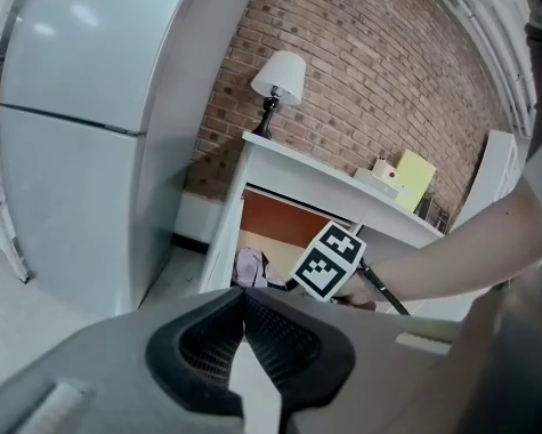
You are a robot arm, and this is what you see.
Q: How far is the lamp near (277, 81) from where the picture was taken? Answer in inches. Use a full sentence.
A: Measured from the camera, the lamp near (277, 81) is 20.9 inches away.
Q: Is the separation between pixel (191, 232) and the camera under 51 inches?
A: yes
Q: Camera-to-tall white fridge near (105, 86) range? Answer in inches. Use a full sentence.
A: The camera is separated from the tall white fridge near (105, 86) by 6.0 inches.
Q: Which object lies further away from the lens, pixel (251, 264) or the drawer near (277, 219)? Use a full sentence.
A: Between pixel (251, 264) and the drawer near (277, 219), the one lying at greater depth is the drawer near (277, 219).
